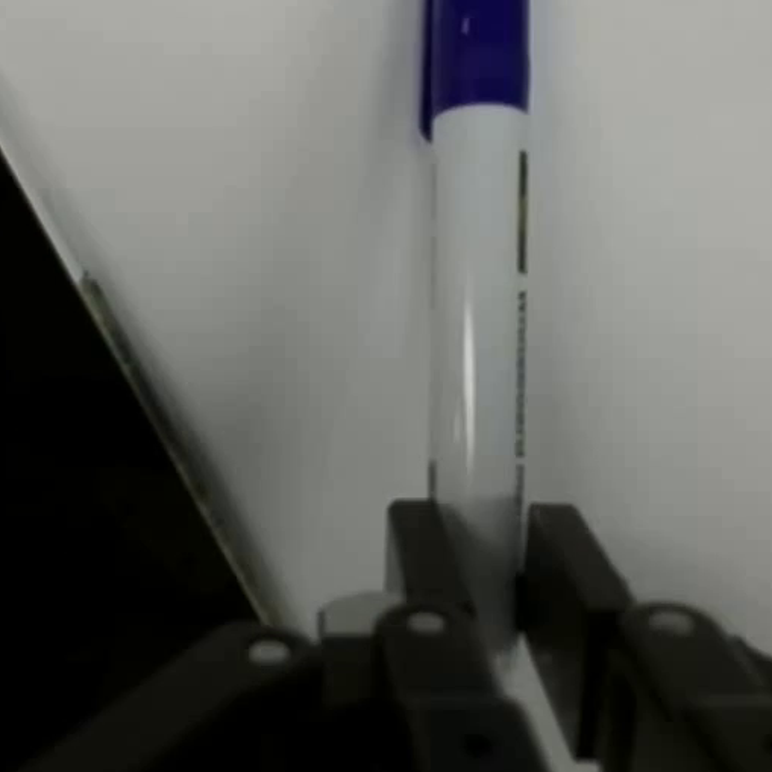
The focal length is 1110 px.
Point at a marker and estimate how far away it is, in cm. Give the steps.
Position in the image: (484, 384)
Edge pixels: (433, 272), (524, 273)
Size in pixels = √((524 − 433)² + (273 − 272)²) = 91 px
Actual size ≈ 1.4 cm
Distance from the camera = focal length × actual size / size in pixels = 1110 × 1.4 / 91 = 17.1 cm
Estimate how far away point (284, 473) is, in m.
0.211
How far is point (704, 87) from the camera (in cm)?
19.9
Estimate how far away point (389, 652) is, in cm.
12.3
